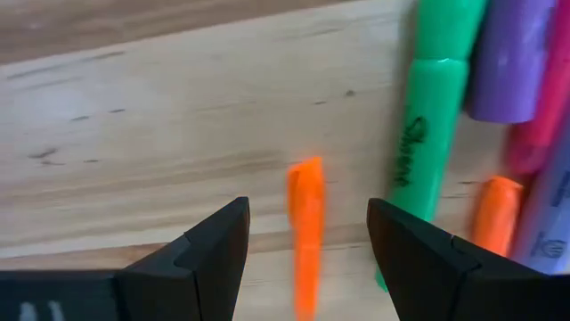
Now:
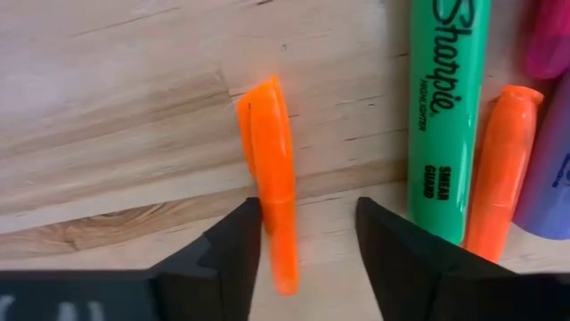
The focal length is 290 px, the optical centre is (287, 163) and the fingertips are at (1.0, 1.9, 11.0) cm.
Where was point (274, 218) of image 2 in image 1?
[303, 256]
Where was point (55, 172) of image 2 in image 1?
[140, 208]
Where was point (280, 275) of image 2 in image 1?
[301, 303]
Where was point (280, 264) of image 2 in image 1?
[302, 293]
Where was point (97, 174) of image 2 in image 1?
[171, 212]
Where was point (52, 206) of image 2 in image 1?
[130, 233]
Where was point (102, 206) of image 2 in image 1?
[168, 236]
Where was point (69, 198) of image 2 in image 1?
[144, 228]
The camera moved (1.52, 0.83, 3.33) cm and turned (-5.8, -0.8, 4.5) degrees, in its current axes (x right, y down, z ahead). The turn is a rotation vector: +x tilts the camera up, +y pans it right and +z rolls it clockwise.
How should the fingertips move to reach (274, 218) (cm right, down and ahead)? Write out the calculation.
Match in image 1: (303, 256)
Lens distortion: small
Corrected for the turn = (303, 256) rotated by (5.8, 0.8, -4.5) degrees = (313, 223)
Shift in x = 313 - 274 = 39 px
Pixels from centre = 313 - 287 = 26 px
Depth = (focal length * move right - pixels from centre * move ahead) / shift = (290 * 1.52 - 26 * 3.33) / 39 = (440.8 - 86.58) / 39 = 354.22 / 39 = 9.1 cm
Right of the camera = (x - centre x) * depth / focal length = (274 - 287) * 9.1 / 290 = -0.4 cm
Down from the camera = (y - centre y) * depth / focal length = (218 - 163) * 9.1 / 290 = 1.7 cm
Offset = (right, down, depth) - fingertips = (-0.4, 1.7, 9.1) - (1.0, 1.9, 11.0) = (-1.4, -0.2, -1.9) cm
Would closing now pinch that exact spot? yes
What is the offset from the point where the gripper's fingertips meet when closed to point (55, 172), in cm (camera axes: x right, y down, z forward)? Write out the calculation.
Match in image 1: (140, 208)
Lens distortion: small
Corrected for the turn = (140, 208) rotated by (5.8, 0.8, -4.5) degrees = (150, 189)
Shift in x = 150 - 55 = 95 px
Pixels from centre = 150 - 287 = -137 px
Depth = (focal length * move right - pixels from centre * move ahead) / shift = (290 * 1.52 - (-137) * 3.33) / 95 = (440.8 - (-456.21)) / 95 = 897.01 / 95 = 9.4 cm
Right of the camera = (x - centre x) * depth / focal length = (55 - 287) * 9.4 / 290 = -7.5 cm
Down from the camera = (y - centre y) * depth / focal length = (172 - 163) * 9.4 / 290 = 0.3 cm
Offset = (right, down, depth) - fingertips = (-7.5, 0.3, 9.4) - (1.0, 1.9, 11.0) = (-8.5, -1.6, -1.6) cm
Would closing now pinch that exact spot? no
